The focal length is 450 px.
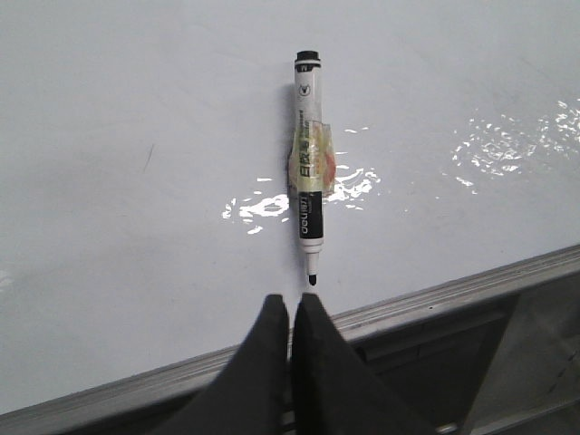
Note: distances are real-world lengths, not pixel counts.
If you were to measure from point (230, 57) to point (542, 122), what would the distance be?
0.217 metres

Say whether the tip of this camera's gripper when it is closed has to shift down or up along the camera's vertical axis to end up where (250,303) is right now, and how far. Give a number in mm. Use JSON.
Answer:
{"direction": "down", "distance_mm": 31}

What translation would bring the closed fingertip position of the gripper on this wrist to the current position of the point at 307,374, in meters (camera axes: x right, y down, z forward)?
(0.003, -0.002, -0.036)

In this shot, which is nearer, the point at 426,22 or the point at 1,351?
the point at 1,351

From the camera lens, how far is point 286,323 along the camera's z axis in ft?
0.318

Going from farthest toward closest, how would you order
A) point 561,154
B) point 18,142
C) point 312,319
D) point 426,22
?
point 561,154
point 426,22
point 18,142
point 312,319

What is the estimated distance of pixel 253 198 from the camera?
275mm

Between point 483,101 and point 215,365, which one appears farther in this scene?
point 483,101

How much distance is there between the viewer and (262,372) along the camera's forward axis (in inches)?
3.02

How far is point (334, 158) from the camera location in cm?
28.4

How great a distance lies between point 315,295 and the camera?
0.112 metres

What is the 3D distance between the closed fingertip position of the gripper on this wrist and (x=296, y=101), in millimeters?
165

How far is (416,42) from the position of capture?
29.1 cm

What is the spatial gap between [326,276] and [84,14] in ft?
0.690

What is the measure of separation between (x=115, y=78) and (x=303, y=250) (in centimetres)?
14.8

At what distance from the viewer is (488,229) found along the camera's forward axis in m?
0.308

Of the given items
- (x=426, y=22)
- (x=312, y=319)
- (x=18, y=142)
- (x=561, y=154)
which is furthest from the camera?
(x=561, y=154)

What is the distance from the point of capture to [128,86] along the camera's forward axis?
26.1cm

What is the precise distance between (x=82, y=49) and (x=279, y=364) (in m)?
0.239

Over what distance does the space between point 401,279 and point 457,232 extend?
51mm

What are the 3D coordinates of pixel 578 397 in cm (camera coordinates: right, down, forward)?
(44.5, 30.6, 69.4)

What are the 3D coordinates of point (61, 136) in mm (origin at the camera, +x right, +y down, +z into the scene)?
(-130, -36, 255)

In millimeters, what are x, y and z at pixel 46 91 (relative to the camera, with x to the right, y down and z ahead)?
(-137, -60, 253)

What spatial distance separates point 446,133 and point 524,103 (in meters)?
0.061

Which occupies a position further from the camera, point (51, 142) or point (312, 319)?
point (51, 142)

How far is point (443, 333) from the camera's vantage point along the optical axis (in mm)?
414

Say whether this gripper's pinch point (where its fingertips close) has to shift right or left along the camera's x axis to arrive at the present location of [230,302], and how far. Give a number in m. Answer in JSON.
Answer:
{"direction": "left", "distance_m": 0.036}
